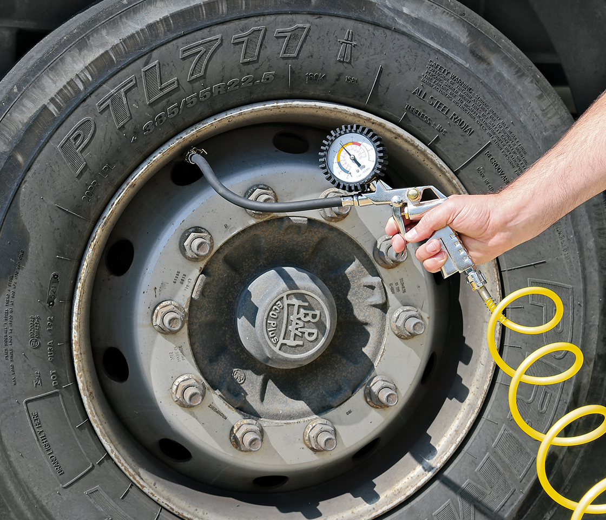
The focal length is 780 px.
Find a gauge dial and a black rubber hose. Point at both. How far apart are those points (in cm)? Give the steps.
Gauge dial: pixel (353, 157), depth ~ 96.4 cm
Black rubber hose: pixel (255, 203), depth ~ 95.7 cm
Offset across the image ~ 13.3 cm
Depth offset = 96.4 - 95.7 = 0.7 cm
Distance = sqrt(offset across the image**2 + depth offset**2) = sqrt(13.3**2 + 0.7**2) = 13.3 cm
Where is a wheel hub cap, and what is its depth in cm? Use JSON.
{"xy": [287, 318], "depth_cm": 100.5}
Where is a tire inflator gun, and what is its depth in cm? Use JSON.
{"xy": [375, 197], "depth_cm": 94.1}
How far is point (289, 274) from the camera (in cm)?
102.8
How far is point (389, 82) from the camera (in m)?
1.011
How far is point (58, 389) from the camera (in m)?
0.940
